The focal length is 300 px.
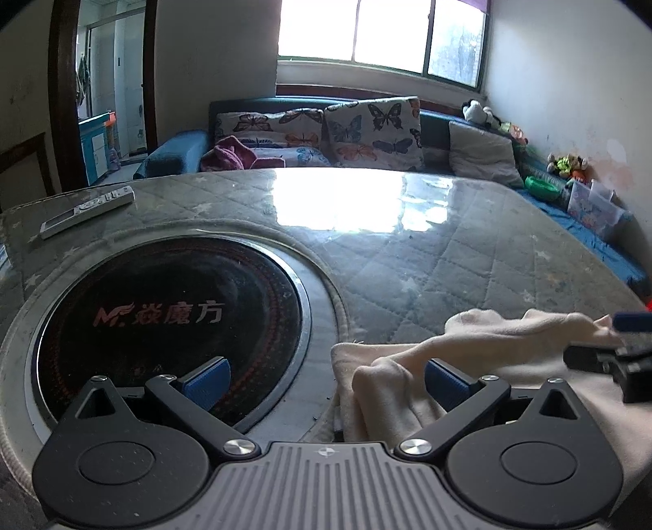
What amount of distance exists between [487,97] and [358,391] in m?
3.267

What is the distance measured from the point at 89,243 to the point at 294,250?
0.249 m

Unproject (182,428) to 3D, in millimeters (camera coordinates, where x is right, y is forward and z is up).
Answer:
(-40, 70, -39)

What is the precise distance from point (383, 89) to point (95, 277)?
103.33 inches

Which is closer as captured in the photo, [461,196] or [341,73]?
[461,196]

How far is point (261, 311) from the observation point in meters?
0.219

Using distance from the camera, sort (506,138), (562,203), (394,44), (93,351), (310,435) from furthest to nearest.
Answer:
(394,44)
(506,138)
(562,203)
(93,351)
(310,435)

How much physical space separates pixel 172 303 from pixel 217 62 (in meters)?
1.812

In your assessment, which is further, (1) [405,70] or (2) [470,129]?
(1) [405,70]

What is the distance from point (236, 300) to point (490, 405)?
19.3 centimetres

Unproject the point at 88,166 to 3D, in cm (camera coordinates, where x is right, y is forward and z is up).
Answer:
(-213.9, 192.2, 107.4)

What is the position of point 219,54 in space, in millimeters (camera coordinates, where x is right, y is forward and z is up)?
(-629, 1303, 1364)

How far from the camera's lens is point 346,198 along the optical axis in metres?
0.392

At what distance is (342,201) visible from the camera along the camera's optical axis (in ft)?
1.262

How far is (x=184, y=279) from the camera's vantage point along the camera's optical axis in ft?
0.789

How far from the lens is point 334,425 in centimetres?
15.0

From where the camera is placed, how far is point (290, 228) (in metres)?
0.314

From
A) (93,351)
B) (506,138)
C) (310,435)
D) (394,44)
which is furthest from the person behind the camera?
(394,44)

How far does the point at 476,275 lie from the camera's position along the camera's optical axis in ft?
0.901

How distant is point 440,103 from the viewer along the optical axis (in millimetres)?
2235

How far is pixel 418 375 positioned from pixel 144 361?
6.74 inches

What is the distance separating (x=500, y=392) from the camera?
0.083m

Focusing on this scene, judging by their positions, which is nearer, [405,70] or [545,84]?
[545,84]
